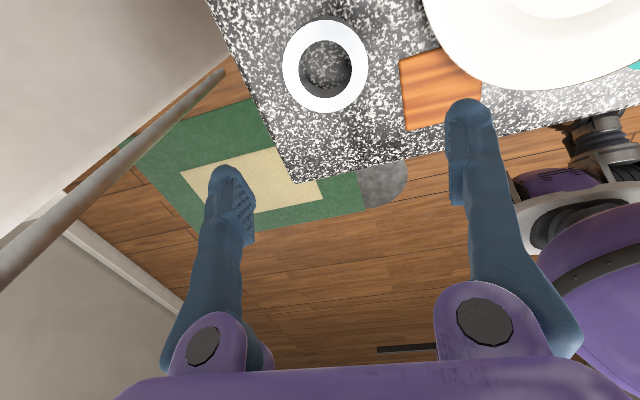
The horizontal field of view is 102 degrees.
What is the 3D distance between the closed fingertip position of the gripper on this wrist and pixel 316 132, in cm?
17.6

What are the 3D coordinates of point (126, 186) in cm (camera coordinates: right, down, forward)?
(-115.4, -8.0, 155.8)

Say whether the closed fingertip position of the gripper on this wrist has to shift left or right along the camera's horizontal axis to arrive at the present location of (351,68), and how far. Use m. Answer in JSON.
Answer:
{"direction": "right", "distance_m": 0.020}

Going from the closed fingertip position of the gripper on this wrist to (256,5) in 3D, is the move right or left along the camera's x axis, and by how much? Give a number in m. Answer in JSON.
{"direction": "left", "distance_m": 0.063}

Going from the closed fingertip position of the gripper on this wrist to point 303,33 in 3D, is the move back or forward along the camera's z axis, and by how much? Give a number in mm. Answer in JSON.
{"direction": "forward", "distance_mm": 80}

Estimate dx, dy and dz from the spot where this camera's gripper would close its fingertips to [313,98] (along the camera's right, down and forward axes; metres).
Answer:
(-0.015, -0.075, 0.115)

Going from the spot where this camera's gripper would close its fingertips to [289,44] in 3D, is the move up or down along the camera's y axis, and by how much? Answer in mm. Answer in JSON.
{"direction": "up", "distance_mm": 109}

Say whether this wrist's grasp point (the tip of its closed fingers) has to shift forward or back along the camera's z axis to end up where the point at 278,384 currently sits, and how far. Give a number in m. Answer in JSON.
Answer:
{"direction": "back", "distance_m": 0.090}

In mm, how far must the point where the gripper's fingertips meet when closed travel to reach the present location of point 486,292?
93

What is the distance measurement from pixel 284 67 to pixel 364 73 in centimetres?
7.1

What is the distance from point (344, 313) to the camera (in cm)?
250.0

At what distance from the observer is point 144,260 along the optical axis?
2058mm

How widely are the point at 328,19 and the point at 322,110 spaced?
0.074m

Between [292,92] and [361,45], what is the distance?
0.072 m

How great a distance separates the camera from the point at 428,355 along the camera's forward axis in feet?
10.199

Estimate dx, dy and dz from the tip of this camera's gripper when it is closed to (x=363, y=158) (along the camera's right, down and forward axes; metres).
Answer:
(0.044, -0.029, 0.186)

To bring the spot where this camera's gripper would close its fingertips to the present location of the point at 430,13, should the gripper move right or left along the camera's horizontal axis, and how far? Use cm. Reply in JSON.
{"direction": "right", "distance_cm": 7.9}

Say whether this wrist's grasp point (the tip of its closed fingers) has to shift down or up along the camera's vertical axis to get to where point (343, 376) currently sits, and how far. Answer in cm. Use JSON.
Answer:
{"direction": "down", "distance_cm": 5.0}

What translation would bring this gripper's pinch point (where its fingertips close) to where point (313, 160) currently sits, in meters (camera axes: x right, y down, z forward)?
(-0.017, -0.028, 0.191)

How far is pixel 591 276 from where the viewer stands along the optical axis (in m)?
0.458
